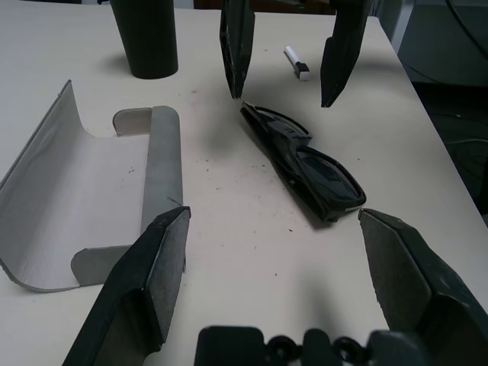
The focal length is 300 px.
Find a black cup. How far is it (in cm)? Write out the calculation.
Location: (145, 20)
Edges: (122, 40), (175, 36)
Size in pixels = √((175 - 122)² + (40 - 36)²) = 53 px
Physical size ≈ 6.0 cm
Distance = focal length · physical size / size in pixels = 300 · 6.0 / 53 = 34.0 cm
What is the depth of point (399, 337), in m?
0.056
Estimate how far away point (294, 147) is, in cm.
21.9
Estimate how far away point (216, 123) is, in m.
0.283
